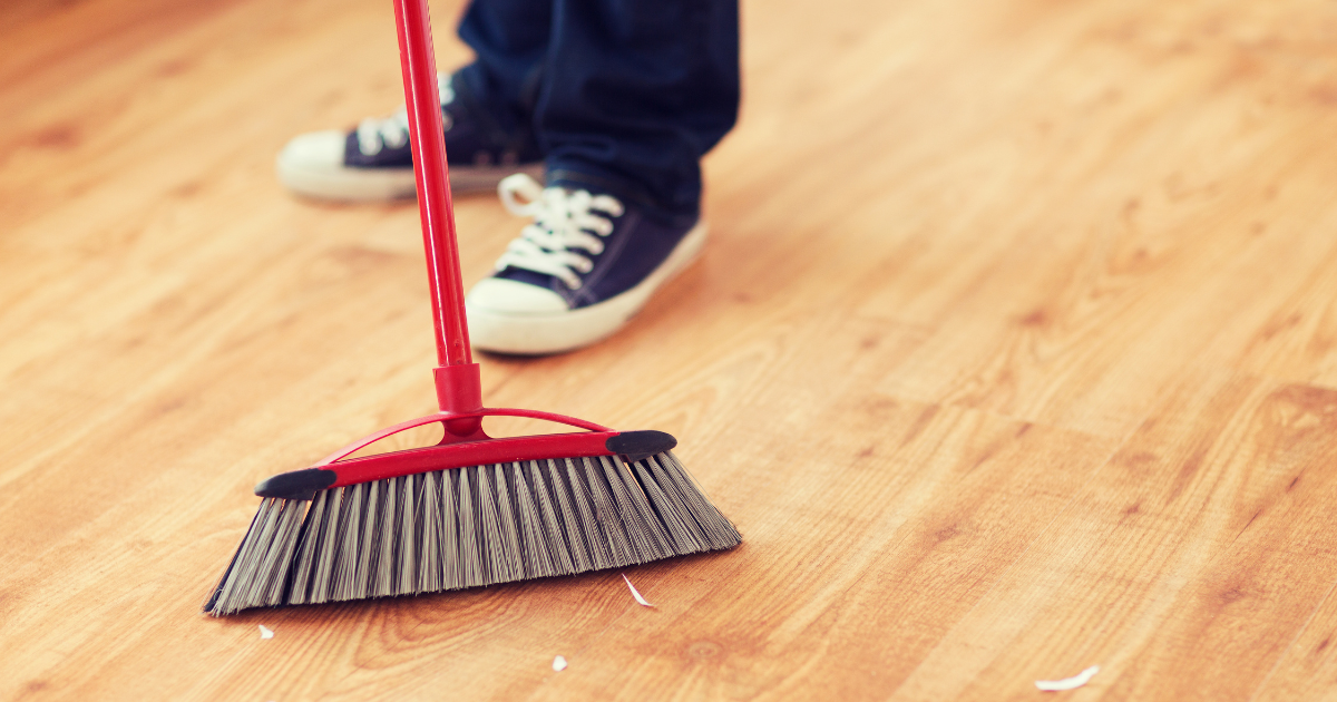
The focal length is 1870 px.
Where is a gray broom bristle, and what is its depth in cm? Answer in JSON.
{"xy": [469, 533], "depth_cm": 127.8}
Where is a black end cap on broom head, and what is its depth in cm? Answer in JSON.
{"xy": [296, 484], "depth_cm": 126.4}
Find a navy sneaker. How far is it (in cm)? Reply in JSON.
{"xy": [392, 155], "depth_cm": 186.2}
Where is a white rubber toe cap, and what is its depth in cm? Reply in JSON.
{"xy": [514, 299], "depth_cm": 155.8}
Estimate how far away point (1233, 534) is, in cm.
131.6
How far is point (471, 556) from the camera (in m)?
1.274
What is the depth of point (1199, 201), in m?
1.797
